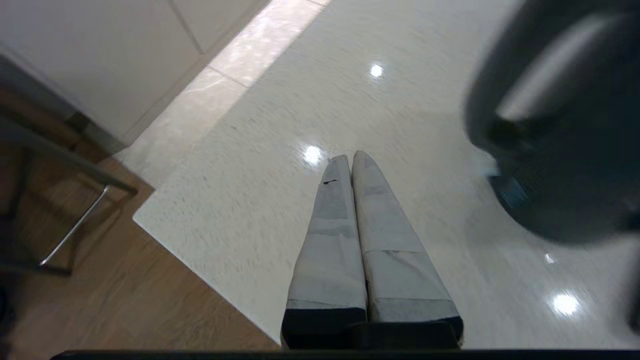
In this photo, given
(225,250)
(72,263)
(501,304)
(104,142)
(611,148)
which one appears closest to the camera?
(611,148)

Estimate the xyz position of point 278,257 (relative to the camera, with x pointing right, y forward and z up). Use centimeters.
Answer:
(-4.2, 31.7, -7.1)

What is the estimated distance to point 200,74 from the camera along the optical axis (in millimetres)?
1518

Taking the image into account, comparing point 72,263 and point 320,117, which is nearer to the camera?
point 320,117

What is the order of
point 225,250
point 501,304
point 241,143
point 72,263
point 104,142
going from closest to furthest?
point 501,304
point 225,250
point 241,143
point 72,263
point 104,142

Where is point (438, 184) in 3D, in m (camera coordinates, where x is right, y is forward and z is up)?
(0.118, 0.326, 0.001)

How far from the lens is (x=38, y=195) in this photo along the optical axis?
4.650 feet

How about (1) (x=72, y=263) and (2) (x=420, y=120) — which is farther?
(1) (x=72, y=263)

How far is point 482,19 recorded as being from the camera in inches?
15.88

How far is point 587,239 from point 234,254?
0.32 m

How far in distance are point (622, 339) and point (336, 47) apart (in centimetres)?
40.4

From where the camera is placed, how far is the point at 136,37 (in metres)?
1.20

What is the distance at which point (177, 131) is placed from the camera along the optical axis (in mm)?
1427

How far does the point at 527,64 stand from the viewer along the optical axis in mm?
164

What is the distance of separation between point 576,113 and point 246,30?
1633 mm

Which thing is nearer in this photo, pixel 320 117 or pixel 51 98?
pixel 320 117

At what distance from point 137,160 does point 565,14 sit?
61.73 inches

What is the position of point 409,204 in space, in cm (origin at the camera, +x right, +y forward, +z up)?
(8.8, 32.2, -1.9)

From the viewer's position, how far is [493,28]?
1.300ft

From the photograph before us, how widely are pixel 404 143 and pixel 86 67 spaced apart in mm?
1250

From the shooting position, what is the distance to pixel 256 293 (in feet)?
1.01

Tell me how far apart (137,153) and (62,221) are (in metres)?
0.41

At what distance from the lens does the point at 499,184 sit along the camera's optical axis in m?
0.30
